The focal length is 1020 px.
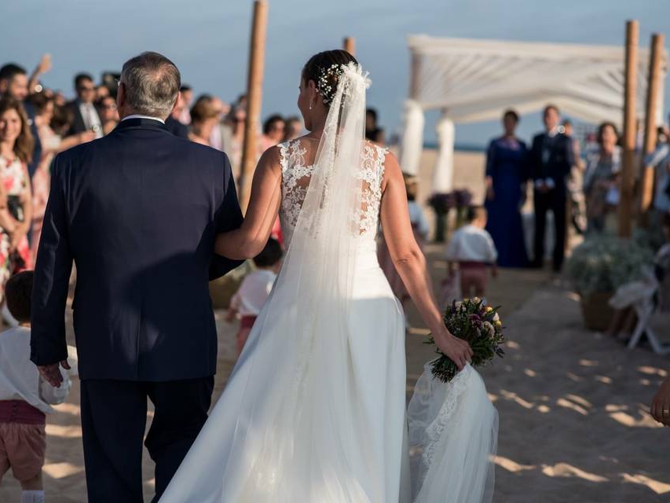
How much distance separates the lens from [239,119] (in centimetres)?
1288

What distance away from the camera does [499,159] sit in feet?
50.1

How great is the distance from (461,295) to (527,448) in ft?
15.1

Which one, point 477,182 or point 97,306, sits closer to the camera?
point 97,306

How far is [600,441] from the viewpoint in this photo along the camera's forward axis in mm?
6550

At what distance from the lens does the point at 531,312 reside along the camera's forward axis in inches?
455

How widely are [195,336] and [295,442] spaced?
532mm

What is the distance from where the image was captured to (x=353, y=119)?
384 centimetres

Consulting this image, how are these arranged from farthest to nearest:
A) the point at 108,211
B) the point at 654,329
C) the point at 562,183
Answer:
the point at 562,183
the point at 654,329
the point at 108,211

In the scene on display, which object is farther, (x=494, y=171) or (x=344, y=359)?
(x=494, y=171)

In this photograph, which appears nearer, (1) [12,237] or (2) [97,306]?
(2) [97,306]

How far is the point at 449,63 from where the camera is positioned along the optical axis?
19123 mm

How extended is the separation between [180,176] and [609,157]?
12191mm

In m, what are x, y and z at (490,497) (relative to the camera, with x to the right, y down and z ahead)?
(0.64, 1.01, 4.20)

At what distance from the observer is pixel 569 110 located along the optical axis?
2044 cm

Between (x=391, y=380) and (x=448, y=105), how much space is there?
16.4m

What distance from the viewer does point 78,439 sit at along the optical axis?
5.96m

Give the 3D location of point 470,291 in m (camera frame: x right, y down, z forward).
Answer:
(1.40, 0.41, 10.57)

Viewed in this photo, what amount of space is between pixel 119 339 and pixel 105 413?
0.30 m

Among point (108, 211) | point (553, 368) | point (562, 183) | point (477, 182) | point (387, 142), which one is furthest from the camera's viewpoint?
point (477, 182)

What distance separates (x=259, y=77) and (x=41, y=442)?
614cm

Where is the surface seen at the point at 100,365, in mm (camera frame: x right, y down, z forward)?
(-837, 407, 3613)

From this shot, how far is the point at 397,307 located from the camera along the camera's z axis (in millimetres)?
4015
